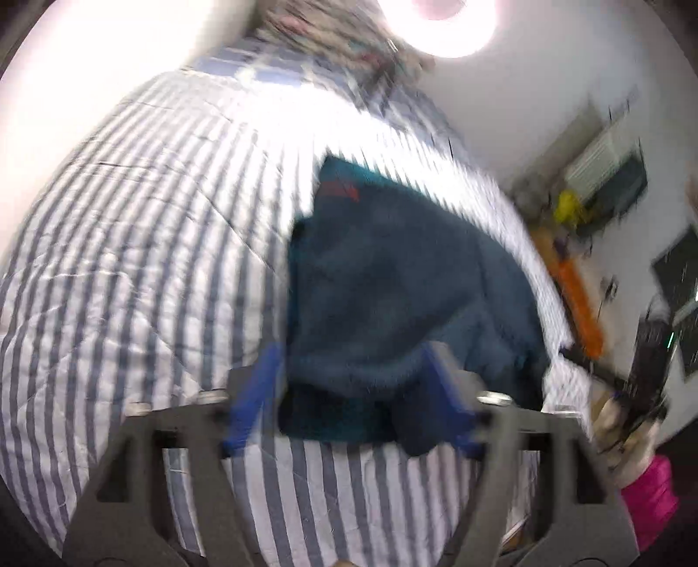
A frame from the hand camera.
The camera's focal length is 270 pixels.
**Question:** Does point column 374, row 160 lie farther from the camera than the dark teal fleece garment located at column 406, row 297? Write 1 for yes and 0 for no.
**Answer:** 1

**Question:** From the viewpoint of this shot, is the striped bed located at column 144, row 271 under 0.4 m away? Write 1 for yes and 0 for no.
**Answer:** 1

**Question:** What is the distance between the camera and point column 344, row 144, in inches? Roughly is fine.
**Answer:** Depth: 18 in.

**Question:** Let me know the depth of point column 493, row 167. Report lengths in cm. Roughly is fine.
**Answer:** Roughly 203 cm from the viewpoint.

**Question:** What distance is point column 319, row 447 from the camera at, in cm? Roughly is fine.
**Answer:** Maybe 19 cm.

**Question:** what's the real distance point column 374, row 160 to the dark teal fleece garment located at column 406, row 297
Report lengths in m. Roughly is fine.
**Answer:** roughly 0.34 m

